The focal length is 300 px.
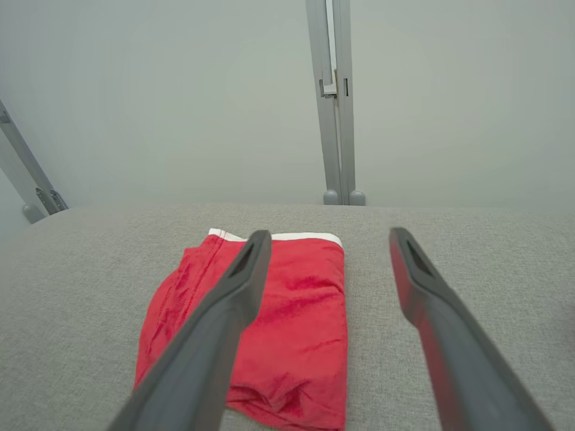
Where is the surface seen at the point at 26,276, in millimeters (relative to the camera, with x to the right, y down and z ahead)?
(-344, 81, 415)

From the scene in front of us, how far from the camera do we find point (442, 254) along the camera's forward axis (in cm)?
31.4

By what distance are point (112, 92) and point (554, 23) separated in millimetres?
986

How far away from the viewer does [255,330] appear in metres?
0.233

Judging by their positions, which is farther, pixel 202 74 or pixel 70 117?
pixel 70 117

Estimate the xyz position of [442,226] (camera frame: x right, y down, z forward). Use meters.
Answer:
(0.201, 0.014, 0.364)

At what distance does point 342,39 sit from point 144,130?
580 mm

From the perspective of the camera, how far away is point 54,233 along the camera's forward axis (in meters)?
0.520

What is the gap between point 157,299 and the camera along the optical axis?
26.4 cm

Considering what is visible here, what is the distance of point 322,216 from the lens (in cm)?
43.1

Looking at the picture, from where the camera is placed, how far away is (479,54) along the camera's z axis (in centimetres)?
50.4

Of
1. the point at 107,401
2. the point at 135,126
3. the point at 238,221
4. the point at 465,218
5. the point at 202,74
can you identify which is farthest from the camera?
the point at 135,126

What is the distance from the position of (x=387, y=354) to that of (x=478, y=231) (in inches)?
8.45

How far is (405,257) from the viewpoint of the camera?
0.088 metres

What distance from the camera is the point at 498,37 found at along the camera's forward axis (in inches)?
18.93

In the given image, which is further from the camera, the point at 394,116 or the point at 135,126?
the point at 135,126

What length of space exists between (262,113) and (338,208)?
1.222 feet

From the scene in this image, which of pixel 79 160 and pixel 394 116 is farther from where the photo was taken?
pixel 79 160

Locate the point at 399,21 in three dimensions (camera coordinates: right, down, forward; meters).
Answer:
(0.207, -0.361, 0.521)

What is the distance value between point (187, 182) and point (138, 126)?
7.71 inches

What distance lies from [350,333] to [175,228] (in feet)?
1.011

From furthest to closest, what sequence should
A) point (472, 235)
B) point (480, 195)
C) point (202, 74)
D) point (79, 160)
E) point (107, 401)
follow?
point (79, 160), point (202, 74), point (480, 195), point (472, 235), point (107, 401)

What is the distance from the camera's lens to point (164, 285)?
0.923 feet
